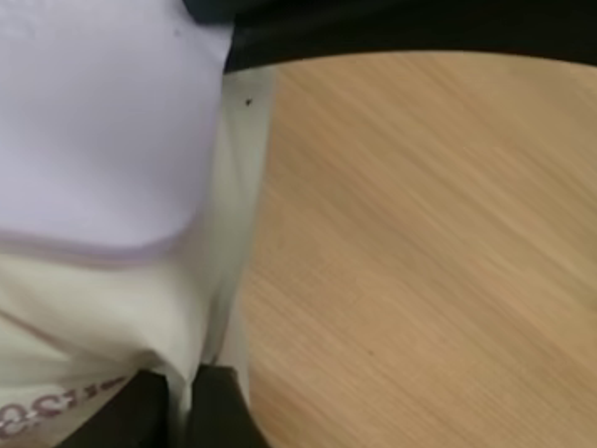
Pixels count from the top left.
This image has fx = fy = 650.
Checking: how far is point x=106, y=418 from my camera right now (cm)?
=> approx. 9.2 centimetres
Point x=552, y=99: less than 27 centimetres from camera?
=> no
Estimate depth: point x=395, y=228. Report lengths in cm.
=> approx. 24.0 centimetres
What's the depth to point x=340, y=350 (cm)?
=> approx. 20.2 centimetres
What's the z-distance of point x=527, y=229 from the camera (cm)?
=> approx. 28.3 centimetres
